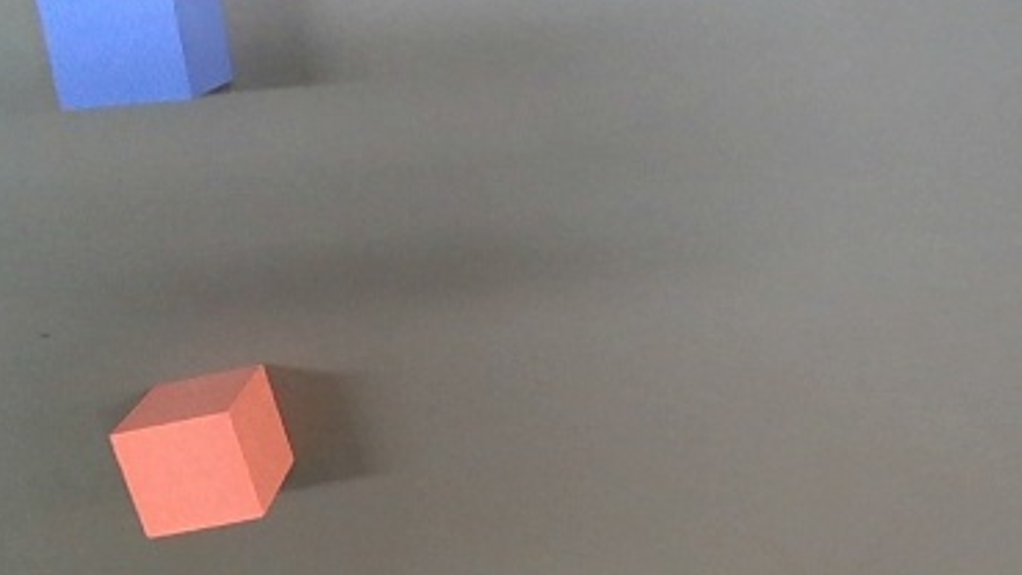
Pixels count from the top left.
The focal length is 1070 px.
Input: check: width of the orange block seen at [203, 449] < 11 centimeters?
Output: yes
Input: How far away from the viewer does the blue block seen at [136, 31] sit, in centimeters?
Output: 46.5 centimeters
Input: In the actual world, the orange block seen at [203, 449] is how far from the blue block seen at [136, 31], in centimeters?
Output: 20.4 centimeters
